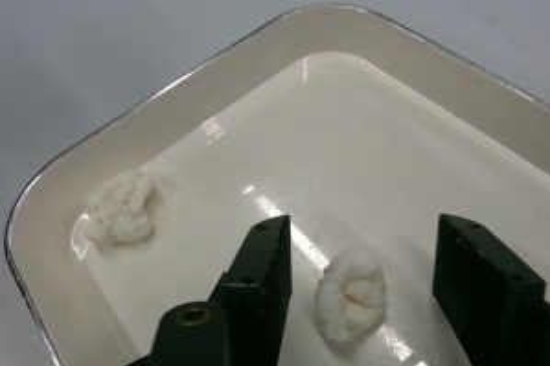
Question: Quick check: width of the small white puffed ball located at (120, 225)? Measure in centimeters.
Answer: Around 1.8 cm.

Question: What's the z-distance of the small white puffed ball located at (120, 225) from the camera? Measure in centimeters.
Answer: Around 12.6 cm.

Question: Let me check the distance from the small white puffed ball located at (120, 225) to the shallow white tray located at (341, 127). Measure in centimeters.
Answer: Around 8.2 cm.

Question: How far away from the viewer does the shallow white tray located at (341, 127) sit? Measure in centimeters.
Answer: Around 14.9 cm.

